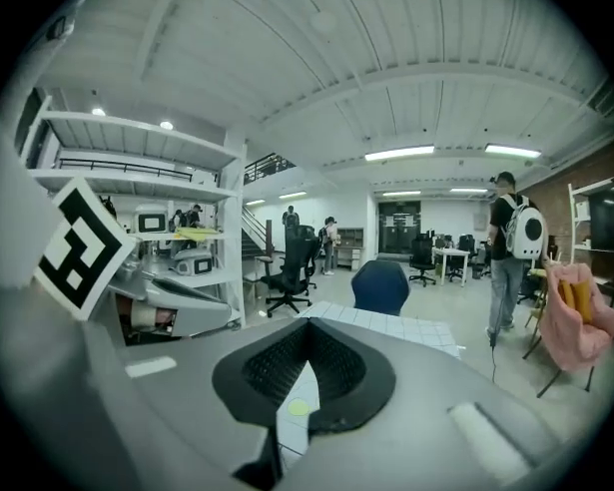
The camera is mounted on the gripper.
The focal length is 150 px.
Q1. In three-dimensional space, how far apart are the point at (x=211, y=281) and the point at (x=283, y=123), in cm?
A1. 224.9 centimetres

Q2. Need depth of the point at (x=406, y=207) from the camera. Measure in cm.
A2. 480.4 centimetres

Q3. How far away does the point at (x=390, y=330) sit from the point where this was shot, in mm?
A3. 476 millimetres

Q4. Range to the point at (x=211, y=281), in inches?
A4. 47.2 inches

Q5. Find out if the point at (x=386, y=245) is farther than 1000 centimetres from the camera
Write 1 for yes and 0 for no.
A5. 0

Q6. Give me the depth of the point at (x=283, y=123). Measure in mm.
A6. 1821 millimetres

